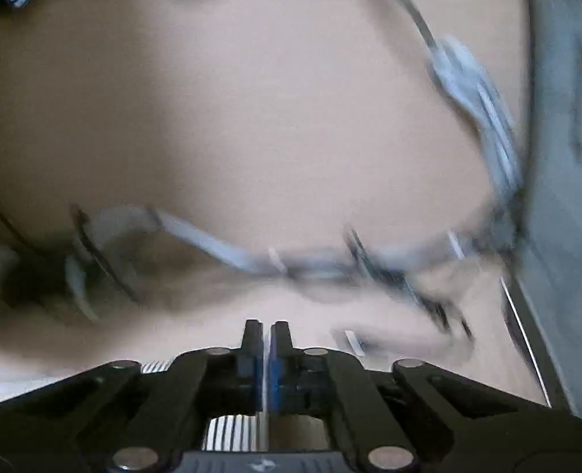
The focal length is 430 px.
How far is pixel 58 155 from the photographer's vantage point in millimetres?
365

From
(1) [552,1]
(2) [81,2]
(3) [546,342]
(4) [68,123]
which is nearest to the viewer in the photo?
(1) [552,1]

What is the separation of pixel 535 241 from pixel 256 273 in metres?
0.220

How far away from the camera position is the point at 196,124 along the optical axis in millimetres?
337

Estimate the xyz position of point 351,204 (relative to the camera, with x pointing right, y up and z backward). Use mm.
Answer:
(49, 26, -350)

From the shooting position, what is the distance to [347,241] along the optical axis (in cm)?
36.3

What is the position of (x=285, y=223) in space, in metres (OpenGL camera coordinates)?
(-0.004, 0.011, -0.366)

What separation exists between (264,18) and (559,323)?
28.6 centimetres

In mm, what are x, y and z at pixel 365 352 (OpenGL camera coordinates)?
(50, -77, -281)

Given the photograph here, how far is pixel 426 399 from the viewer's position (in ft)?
0.242

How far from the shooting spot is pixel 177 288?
369 mm

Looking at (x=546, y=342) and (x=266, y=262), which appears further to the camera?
(x=266, y=262)

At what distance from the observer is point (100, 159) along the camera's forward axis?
0.362m

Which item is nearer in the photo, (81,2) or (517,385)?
(517,385)

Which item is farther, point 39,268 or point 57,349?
point 39,268

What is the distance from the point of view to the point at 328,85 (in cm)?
31.0

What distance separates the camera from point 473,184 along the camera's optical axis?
32.6 centimetres

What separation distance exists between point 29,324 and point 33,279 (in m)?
0.049

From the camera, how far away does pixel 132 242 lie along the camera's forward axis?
1.093 ft

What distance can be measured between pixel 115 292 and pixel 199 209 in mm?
104

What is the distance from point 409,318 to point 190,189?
20.7 centimetres

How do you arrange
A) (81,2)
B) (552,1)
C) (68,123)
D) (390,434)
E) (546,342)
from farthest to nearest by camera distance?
1. (68,123)
2. (81,2)
3. (546,342)
4. (552,1)
5. (390,434)

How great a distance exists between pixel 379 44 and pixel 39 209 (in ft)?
1.178
